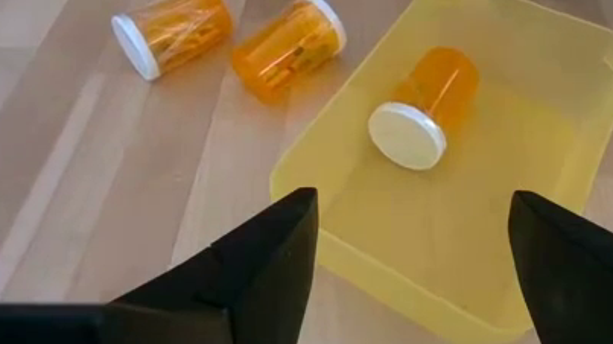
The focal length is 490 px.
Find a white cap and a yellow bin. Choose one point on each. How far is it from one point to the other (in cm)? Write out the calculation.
White cap: at (405, 131), depth ≈ 27.6 cm
Yellow bin: at (412, 224), depth ≈ 27.7 cm
Gap in the image plane ≈ 5.2 cm
Depth gap = 27.7 − 27.6 = 0.1 cm
Straight-line distance = √(gap in the image plane² + depth gap²) = √(5.2² + 0.1²) = 5.2 cm
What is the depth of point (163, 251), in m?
0.266
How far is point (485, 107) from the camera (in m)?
0.329
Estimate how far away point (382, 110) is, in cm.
27.7
